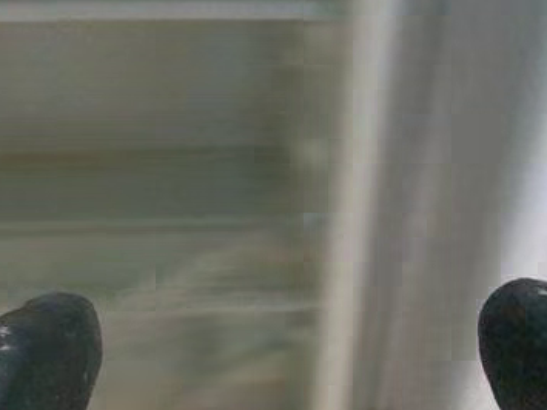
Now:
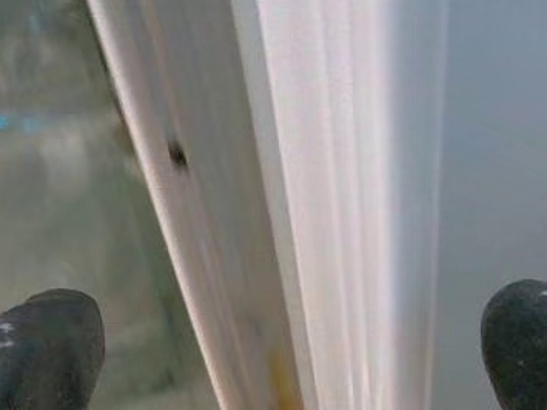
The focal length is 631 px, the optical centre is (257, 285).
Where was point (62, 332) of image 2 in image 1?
on the gripper
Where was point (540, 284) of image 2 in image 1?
on the gripper
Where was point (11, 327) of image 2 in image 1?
on the gripper
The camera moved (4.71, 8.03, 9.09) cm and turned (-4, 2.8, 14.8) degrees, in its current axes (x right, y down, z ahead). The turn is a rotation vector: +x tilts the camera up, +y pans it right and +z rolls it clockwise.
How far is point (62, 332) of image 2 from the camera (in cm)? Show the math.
Match in image 1: it moves with the camera, so can't triangulate
Depth: about 8.3 cm
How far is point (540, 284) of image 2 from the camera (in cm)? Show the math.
Match in image 1: it moves with the camera, so can't triangulate
Depth: about 9.4 cm
